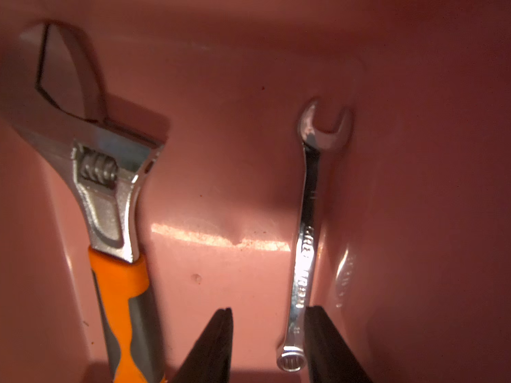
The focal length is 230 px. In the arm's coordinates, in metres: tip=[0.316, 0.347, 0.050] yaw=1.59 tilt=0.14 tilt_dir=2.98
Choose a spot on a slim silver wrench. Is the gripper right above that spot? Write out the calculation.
Slim silver wrench: pixel (304, 241)
Going straight down, the gripper lands at: (269, 280)
Gap right in the picture ≈ 0.016 m
Gap up in the picture ≈ 0.024 m
Picture right, in the arm's axes = (cos(yaw), sin(yaw)) = (cos(1.59), sin(1.59)) = (-0.019, 1.000)
Picture up, in the arm's axes = (-sin(yaw), cos(yaw)) = (-1.000, -0.019)
Move = gap right × picture right + gap up × picture up = 0.016 × (-0.019, 1.000) + 0.024 × (-1.000, -0.019) = (-0.024, 0.016) m
New position = tip + move = (0.316, 0.347) + (-0.024, 0.016) = (0.292, 0.363) m
Length of the move = √((-0.024)² + 0.016²) = 0.029 m
Lined up (within 0.02 m)? 0.029 ≥ 0.02, so no
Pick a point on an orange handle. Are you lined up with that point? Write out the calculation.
Orange handle: pixel (119, 295)
Going straight down, the gripper lands at: (269, 280)
Gap right in the picture ≈ -0.071 m
Gap up in the picture ≈ 0.005 m, ignoring height (the point only appears below the landing spot because of the viewpoint)
Picture right, in the arm's axes = (cos(yaw), sin(yaw)) = (cos(1.59), sin(1.59)) = (-0.019, 1.000)
Picture up, in the arm's axes = (-sin(yaw), cos(yaw)) = (-1.000, -0.019)
Move = gap right × picture right + gap up × picture up = -0.071 × (-0.019, 1.000) + 0.005 × (-1.000, -0.019) = (-0.004, -0.071) m
New position = tip + move = (0.316, 0.347) + (-0.004, -0.071) = (0.312, 0.276) m
Length of the move = √((-0.004)² + (-0.071)²) = 0.071 m
Lined up (within 0.02 m)? 0.071 ≥ 0.02, so no
